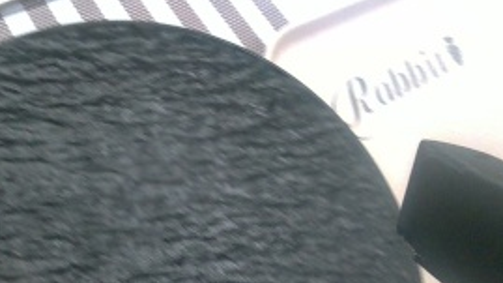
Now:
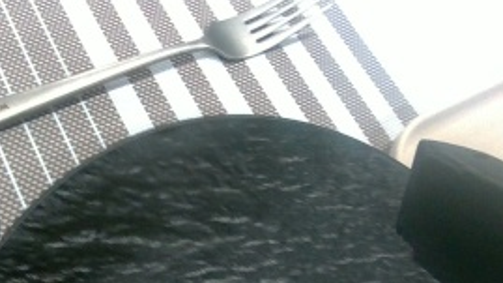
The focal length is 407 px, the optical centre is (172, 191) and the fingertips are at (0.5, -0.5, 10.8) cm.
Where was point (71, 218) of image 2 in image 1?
out of view
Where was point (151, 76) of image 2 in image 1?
[44, 5]
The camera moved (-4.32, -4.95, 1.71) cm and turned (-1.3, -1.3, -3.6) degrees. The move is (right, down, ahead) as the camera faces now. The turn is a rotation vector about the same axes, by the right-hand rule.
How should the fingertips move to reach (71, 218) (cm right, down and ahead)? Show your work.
Same point in image 1: out of view, so can't triangulate
Depth ≈ 13.5 cm
Right of the camera = (x - centre x) × depth / focal length = (71 - 172) × 13.5 / 407 = -3.4 cm
Down from the camera = (y - centre y) × depth / focal length = (218 - 191) × 13.5 / 407 = 0.9 cm
From the fingertips = (right, down, depth) - fingertips = (-3.4, 0.9, 13.5) - (0.5, -0.5, 10.8) = (-3.9, 1.4, 2.7) cm
Would the fingertips close on that exact spot? no
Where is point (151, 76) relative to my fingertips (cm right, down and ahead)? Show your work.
Same point in image 1: (44, 5)
Lens distortion: small
Without the rotation = (44, 5) rotated by (1.3, 1.3, 3.6) degrees = (65, -12)
Parallax in y = -12 - 76 = -88 px
Pixels from centre = -12 - 191 = -203 px
Depth = (focal length × move down - pixels from centre × move ahead) / parallax = (407 × (-4.95) - (-203) × 1.71) / (-88) = (-2014.65 - (-347.13)) / (-88) = -1667.52 / (-88) = 18.9 cm
Right of the camera = (x - centre x) × depth / focal length = (151 - 172) × 18.9 / 407 = -1.0 cm
Down from the camera = (y - centre y) × depth / focal length = (76 - 191) × 18.9 / 407 = -5.3 cm
From the fingertips = (right, down, depth) - fingertips = (-1.0, -5.3, 18.9) - (0.5, -0.5, 10.8) = (-1.5, -4.8, 8.1) cm
Would the fingertips close on that exact spot? no
